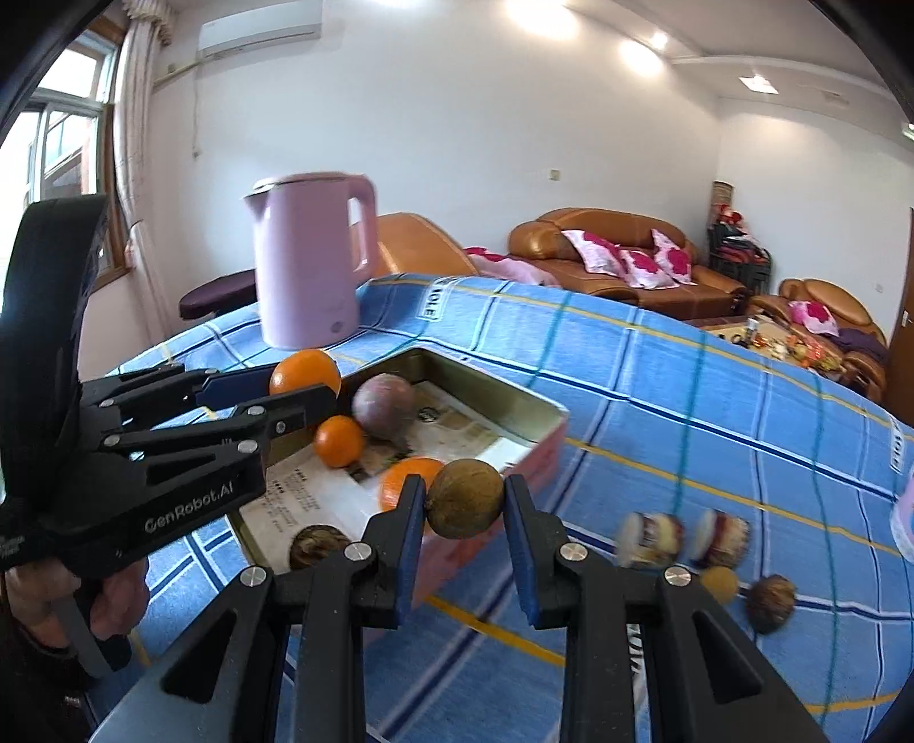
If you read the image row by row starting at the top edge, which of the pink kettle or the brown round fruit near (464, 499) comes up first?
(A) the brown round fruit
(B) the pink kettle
B

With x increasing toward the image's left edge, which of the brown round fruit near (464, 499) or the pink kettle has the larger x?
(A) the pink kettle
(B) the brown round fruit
A

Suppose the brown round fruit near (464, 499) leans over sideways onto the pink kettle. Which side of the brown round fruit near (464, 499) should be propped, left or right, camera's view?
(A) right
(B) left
B

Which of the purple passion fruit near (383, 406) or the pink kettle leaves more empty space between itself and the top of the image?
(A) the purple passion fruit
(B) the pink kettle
A

